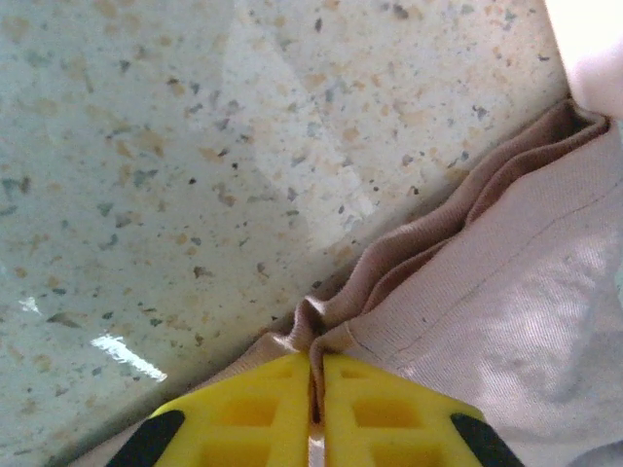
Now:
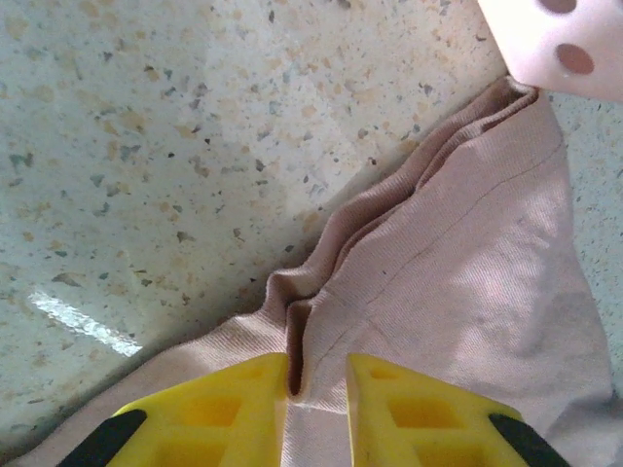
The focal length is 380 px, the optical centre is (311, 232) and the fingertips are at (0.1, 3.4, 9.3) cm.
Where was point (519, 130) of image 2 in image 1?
[585, 162]
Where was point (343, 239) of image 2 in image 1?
[379, 274]
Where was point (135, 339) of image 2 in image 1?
[140, 383]
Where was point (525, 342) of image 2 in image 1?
[560, 386]
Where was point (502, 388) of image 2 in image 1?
[532, 433]
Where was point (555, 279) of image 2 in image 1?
[595, 319]
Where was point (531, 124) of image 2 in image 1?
[600, 155]
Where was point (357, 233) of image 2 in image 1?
[396, 268]
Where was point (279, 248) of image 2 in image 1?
[306, 284]
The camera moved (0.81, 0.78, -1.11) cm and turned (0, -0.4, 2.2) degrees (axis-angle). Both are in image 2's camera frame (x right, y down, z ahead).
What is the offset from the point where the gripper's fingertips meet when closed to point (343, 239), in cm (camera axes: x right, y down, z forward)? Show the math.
Same point in image 1: (379, 274)
Lens distortion: small
Corrected for the turn = (379, 274) rotated by (0, 0.4, -2.2) degrees = (383, 271)
Disparity in x = 383 - 343 = 40 px
Pixels from centre = 383 - 311 = 72 px
Depth = (focal length * move right - pixels from centre * move ahead) / disparity = (380 * 0.81 - 72 * (-1.11)) / 40 = (307.8 - (-79.92)) / 40 = 387.72 / 40 = 9.7 cm
Right of the camera = (x - centre x) * depth / focal length = (343 - 311) * 9.7 / 380 = 0.8 cm
Down from the camera = (y - centre y) * depth / focal length = (239 - 232) * 9.7 / 380 = 0.2 cm
From the fingertips = (right, down, depth) - fingertips = (0.8, 0.2, 9.7) - (0.1, 3.4, 9.3) = (0.7, -3.2, 0.4) cm
Is that point where the fingertips would close? no
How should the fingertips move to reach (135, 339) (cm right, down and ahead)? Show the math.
Same point in image 1: (140, 383)
Lens distortion: small
Corrected for the turn = (140, 383) rotated by (0, 0.4, -2.2) degrees = (149, 389)
Disparity in y = 389 - 339 = 50 px
Pixels from centre = 389 - 232 = 157 px
Depth = (focal length * move down - pixels from centre * move ahead) / disparity = (380 * 0.78 - 157 * (-1.11)) / 50 = (296.4 - (-174.27)) / 50 = 470.67 / 50 = 9.4 cm
Right of the camera = (x - centre x) * depth / focal length = (135 - 311) * 9.4 / 380 = -4.4 cm
Down from the camera = (y - centre y) * depth / focal length = (339 - 232) * 9.4 / 380 = 2.6 cm
From the fingertips = (right, down, depth) - fingertips = (-4.4, 2.6, 9.4) - (0.1, 3.4, 9.3) = (-4.5, -0.8, 0.1) cm
Is that point where the fingertips would close? maybe
